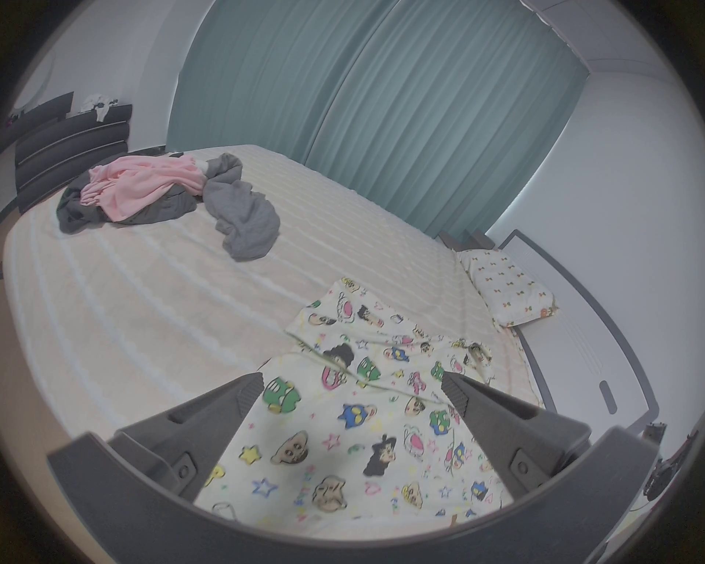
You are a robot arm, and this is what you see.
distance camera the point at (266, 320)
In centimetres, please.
29.0
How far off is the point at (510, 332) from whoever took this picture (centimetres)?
76.4
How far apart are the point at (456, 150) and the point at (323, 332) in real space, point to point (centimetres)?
161.0
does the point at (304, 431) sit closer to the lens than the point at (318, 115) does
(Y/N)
Y.
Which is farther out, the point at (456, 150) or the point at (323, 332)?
point at (456, 150)
